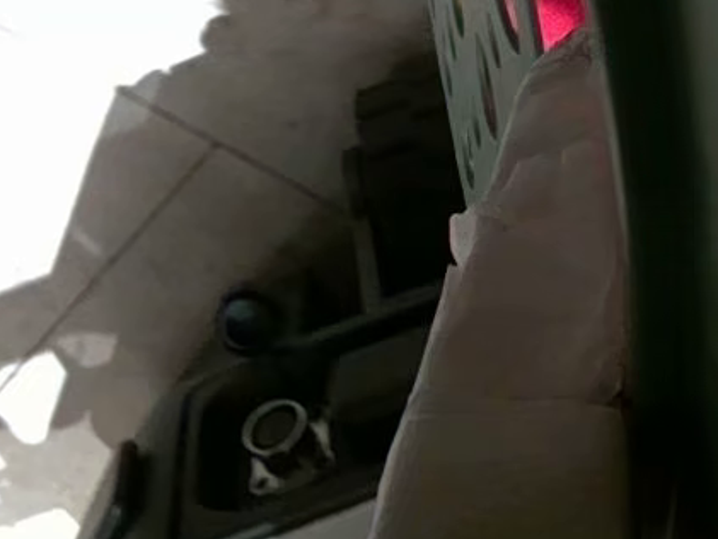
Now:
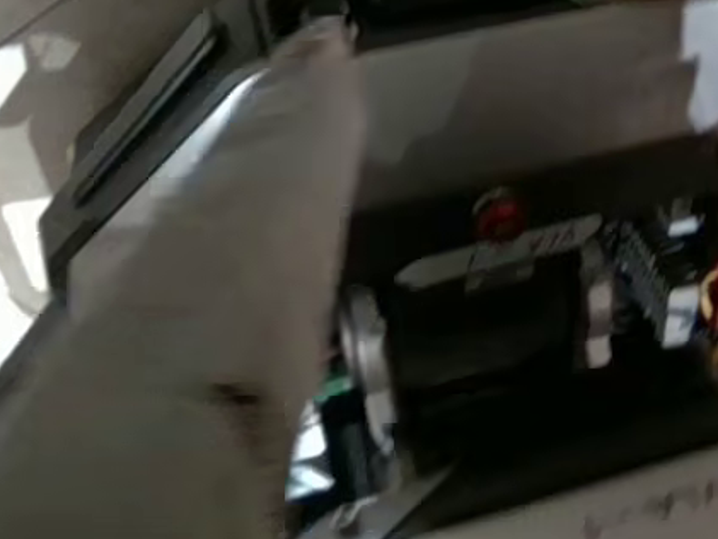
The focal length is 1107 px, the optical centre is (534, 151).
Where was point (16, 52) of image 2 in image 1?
[48, 358]
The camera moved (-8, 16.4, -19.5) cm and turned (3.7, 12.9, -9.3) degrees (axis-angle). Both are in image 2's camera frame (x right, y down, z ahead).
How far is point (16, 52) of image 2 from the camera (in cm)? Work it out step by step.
Same point in image 1: (48, 358)
Lens distortion: small
With the camera's turn undone = (48, 358) rotated by (-3.7, -12.9, 9.3) degrees = (-337, 352)
Shift in x = -337 - 16 = -353 px
Pixels from centre = -337 - 534 = -871 px
Depth = (focal length × move right - pixels from centre × move ahead) / shift = (1107 × (-8) - (-871) × (-19.5)) / (-353) = (-8856 - 16984.5) / (-353) = -25840.5 / (-353) = 73.2 cm
